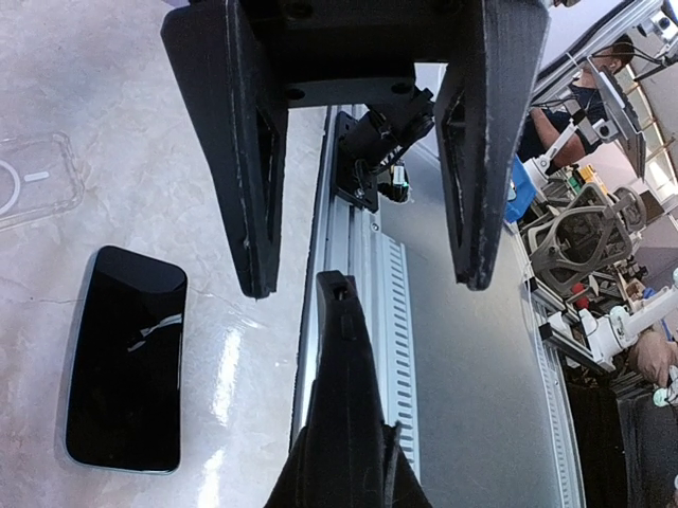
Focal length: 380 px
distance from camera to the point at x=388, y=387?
about 13.1 inches
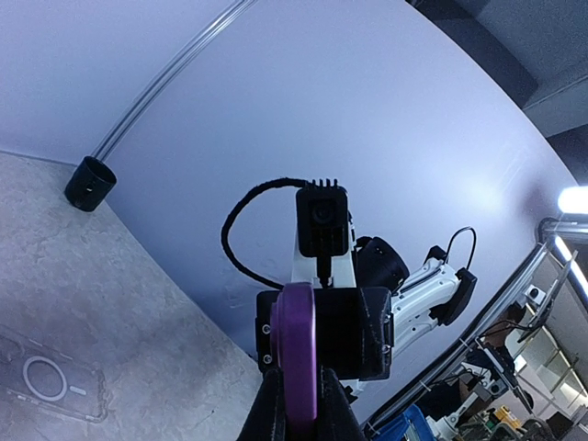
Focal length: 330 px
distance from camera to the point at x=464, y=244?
about 28.0 inches
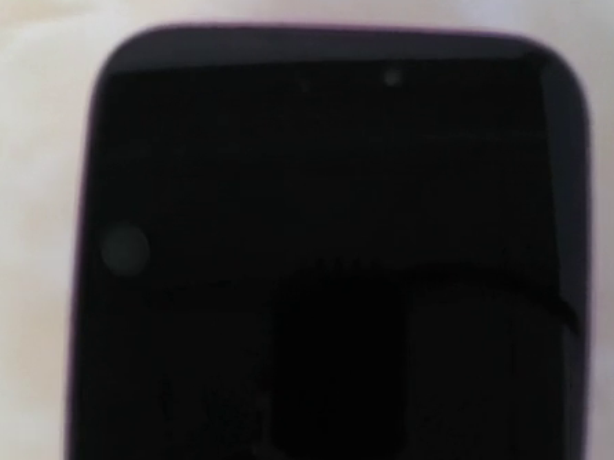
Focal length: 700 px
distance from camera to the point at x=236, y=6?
about 5.3 inches
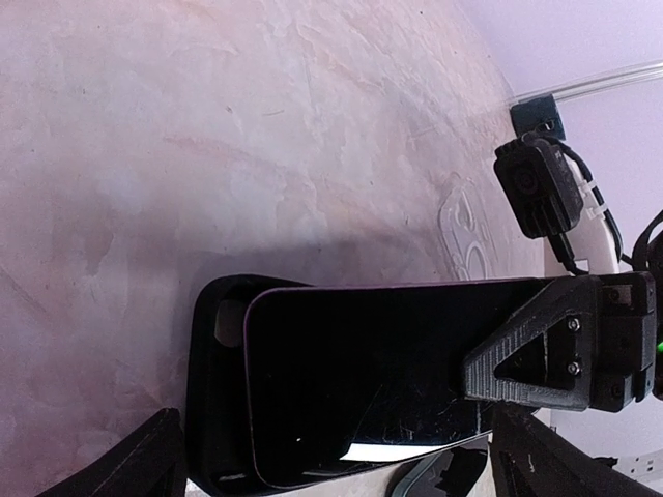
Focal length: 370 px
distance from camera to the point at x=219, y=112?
about 5.0 inches
